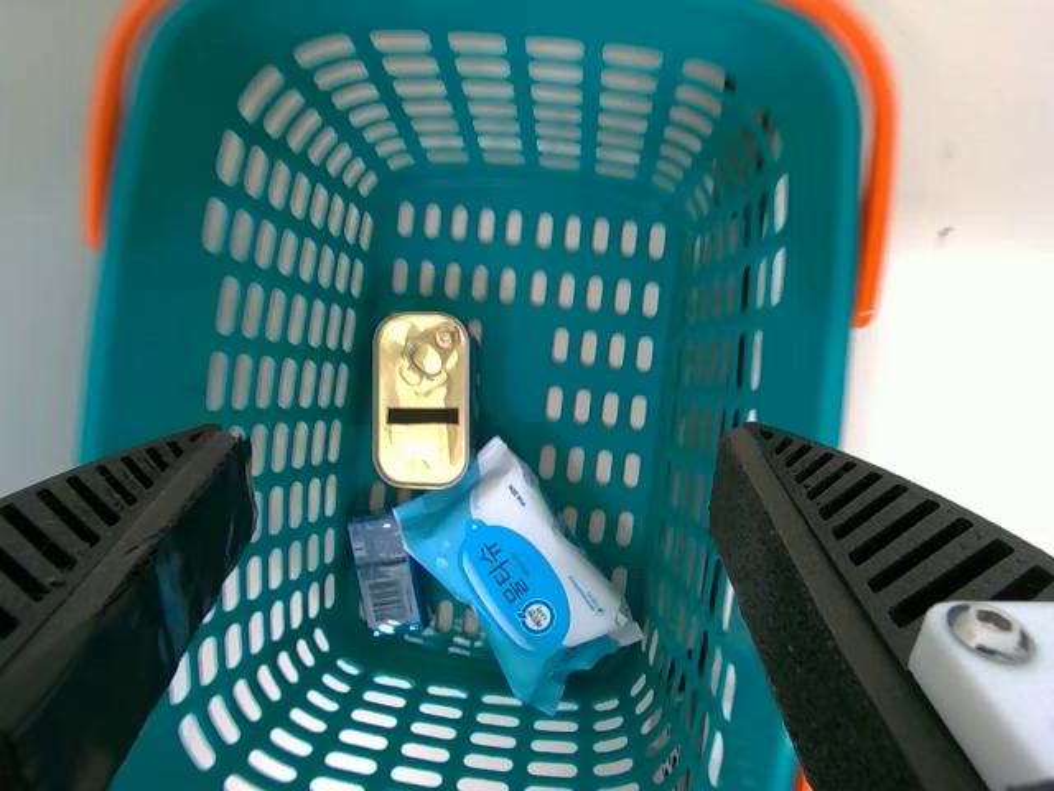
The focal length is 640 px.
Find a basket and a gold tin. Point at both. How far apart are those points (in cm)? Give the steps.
Basket: pixel (560, 183), depth ~ 41.2 cm
Gold tin: pixel (424, 401), depth ~ 37.6 cm
Offset across the image ~ 16.1 cm
Depth offset = 41.2 - 37.6 = 3.6 cm
Total distance = sqrt(offset across the image**2 + depth offset**2) = sqrt(16.1**2 + 3.6**2) = 16.5 cm
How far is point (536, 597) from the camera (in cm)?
36.2
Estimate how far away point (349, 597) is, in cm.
42.0
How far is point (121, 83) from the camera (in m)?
0.221
